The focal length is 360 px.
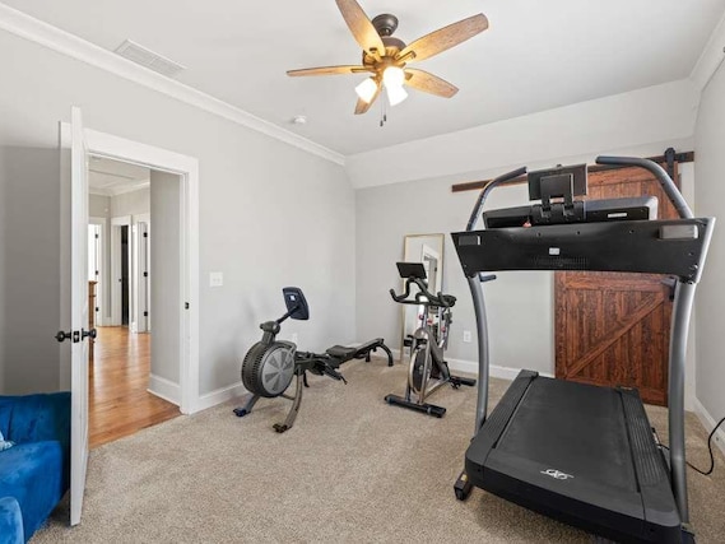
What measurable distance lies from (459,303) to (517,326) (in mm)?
661

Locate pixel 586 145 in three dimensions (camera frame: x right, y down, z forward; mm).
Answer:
(2145, -1211, 3613)

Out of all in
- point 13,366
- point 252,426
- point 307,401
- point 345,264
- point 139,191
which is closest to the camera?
point 13,366

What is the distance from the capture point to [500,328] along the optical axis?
410cm

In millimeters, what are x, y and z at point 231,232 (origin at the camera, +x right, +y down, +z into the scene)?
(-1233, -367, 3350)

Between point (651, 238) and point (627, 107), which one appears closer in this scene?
point (651, 238)

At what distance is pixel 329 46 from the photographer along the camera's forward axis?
2.39m

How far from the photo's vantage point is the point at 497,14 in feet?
7.06

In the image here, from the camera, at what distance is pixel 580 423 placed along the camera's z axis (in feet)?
7.24

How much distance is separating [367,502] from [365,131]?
3395 mm

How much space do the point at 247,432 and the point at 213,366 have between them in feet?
2.59

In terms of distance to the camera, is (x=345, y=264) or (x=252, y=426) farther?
(x=345, y=264)

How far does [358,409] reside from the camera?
3124mm

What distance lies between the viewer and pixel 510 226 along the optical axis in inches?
83.2

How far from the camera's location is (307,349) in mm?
4254

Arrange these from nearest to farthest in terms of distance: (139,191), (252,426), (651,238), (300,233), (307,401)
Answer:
1. (651,238)
2. (252,426)
3. (307,401)
4. (300,233)
5. (139,191)

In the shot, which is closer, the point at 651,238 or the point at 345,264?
the point at 651,238

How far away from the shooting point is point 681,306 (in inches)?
68.8

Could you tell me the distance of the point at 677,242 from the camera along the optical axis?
1.62 meters

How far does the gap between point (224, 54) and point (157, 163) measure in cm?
96

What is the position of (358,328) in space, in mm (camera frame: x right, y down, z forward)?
(-66, 791, 5128)

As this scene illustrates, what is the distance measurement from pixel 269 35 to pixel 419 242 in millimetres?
2918

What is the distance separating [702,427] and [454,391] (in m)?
1.81
